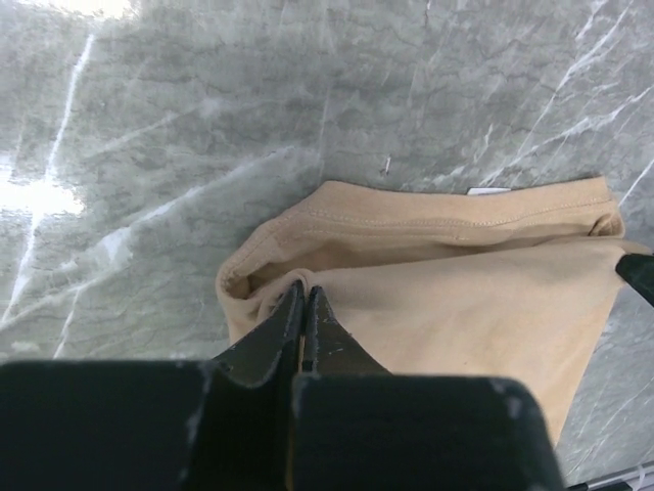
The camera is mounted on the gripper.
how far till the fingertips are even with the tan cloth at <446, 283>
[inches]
1.4 in.
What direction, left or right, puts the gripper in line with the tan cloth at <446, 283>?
Right.
